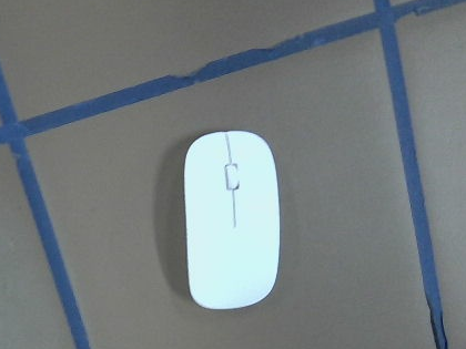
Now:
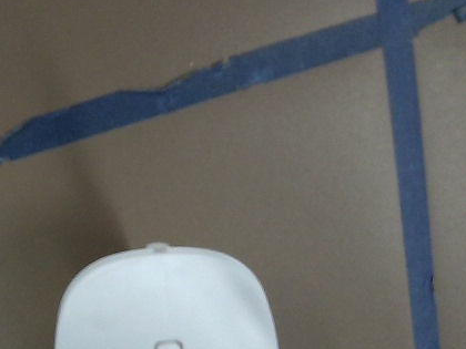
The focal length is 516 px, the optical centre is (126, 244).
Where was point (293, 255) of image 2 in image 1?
[337, 135]
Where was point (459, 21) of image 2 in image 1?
[418, 15]
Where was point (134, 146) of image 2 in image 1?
[257, 76]
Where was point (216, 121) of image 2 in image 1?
[297, 64]
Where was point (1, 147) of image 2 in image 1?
[195, 75]
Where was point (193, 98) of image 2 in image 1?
[286, 52]
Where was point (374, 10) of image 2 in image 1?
[374, 10]
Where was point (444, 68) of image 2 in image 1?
[411, 38]
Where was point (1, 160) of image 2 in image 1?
[195, 82]
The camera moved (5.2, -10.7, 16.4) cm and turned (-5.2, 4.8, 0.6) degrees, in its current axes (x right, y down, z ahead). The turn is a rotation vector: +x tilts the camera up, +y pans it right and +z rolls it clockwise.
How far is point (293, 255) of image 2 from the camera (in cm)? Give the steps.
Same point in image 1: (337, 135)
Lens distortion: small
Without the rotation = (337, 135) rotated by (5.2, -4.8, -0.6) degrees = (291, 87)
Disparity in y = 87 − 255 = -168 px
Pixels from centre = 87 − 244 = -157 px
Depth = (focal length × move down − pixels from centre × move ahead) ÷ disparity = (516 × (-10.7) − (-157) × 16.4) ÷ (-168) = (-5521.2 − (-2574.8)) ÷ (-168) = -2946.4 ÷ (-168) = 17.5 cm
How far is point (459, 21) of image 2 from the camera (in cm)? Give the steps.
Same point in image 1: (418, 15)
Lens distortion: small
Without the rotation = (418, 15) rotated by (5.2, -4.8, -0.6) degrees = (372, -35)
Disparity in x = 372 − 459 = -87 px
Pixels from centre = 372 − 126 = 246 px
Depth = (focal length × move right − pixels from centre × move ahead) ÷ disparity = (516 × 5.2 − 246 × 16.4) ÷ (-87) = (2683.2 − 4034.4) ÷ (-87) = -1351.2 ÷ (-87) = 15.5 cm
